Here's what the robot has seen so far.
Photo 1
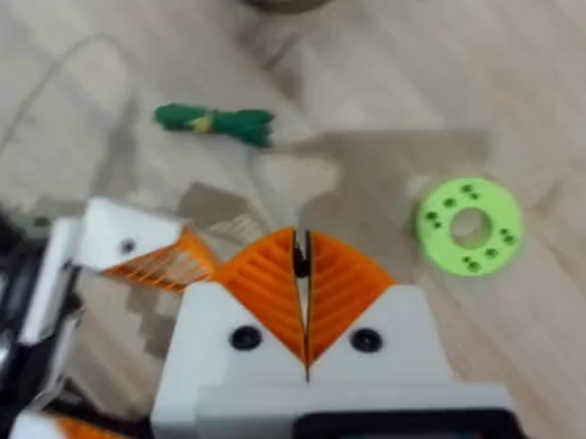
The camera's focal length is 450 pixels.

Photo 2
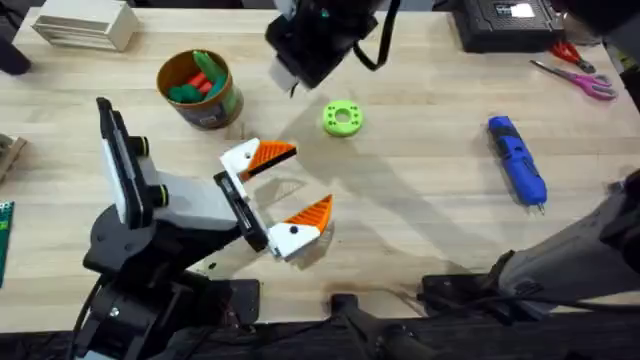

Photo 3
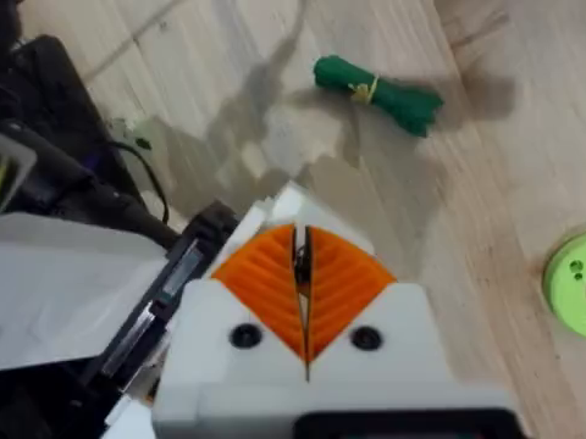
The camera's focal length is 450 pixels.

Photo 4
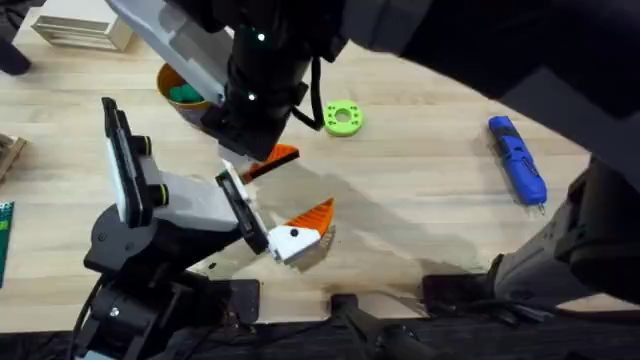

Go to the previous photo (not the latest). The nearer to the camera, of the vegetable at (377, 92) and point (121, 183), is the vegetable at (377, 92).
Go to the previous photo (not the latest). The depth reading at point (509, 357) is 40 cm.
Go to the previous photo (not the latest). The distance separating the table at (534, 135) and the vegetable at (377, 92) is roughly 13 cm.
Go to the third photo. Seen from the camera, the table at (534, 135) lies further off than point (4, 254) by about 20 cm.
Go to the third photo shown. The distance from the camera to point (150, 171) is 39 cm.
